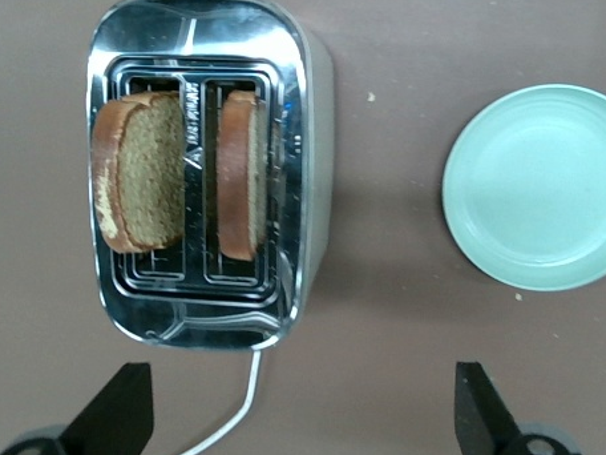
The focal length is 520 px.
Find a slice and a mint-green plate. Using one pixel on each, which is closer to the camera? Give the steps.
Slice: pixel (137, 136), depth: about 32.2 cm
Mint-green plate: pixel (553, 178), depth: about 50.0 cm
Comparison: 32.2 < 50.0
Closer to the camera: slice
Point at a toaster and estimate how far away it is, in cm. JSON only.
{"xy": [190, 40], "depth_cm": 33.0}
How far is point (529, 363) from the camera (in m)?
0.538
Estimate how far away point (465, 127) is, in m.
0.505
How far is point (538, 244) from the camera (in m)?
0.511
